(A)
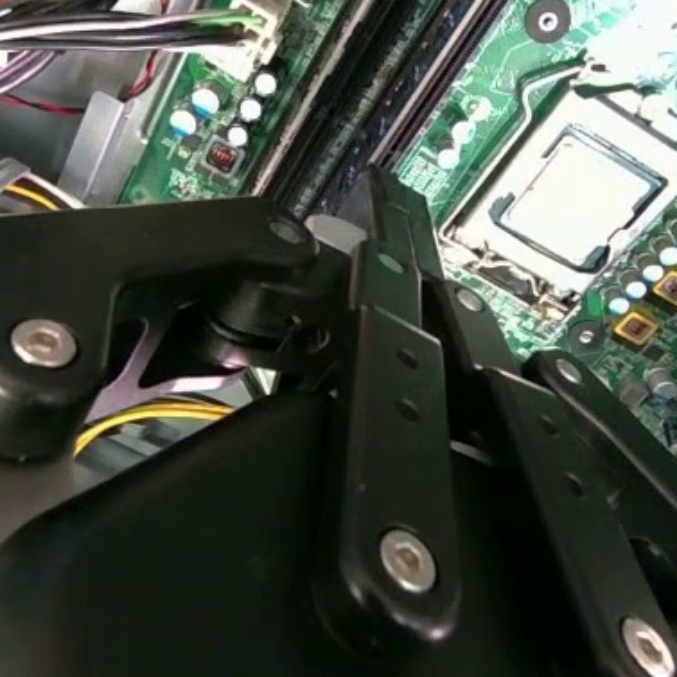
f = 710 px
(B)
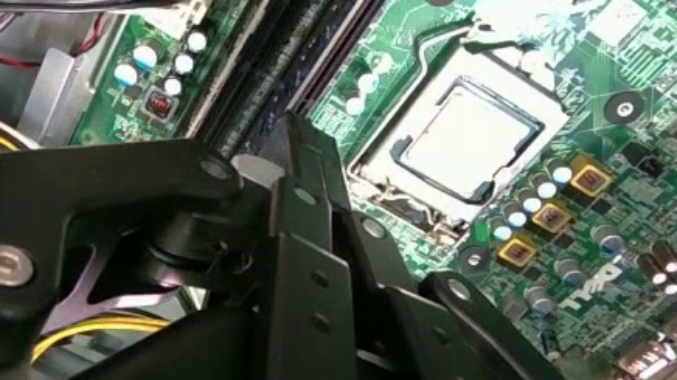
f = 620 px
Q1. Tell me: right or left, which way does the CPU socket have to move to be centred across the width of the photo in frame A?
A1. left

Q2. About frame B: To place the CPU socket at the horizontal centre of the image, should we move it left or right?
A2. left

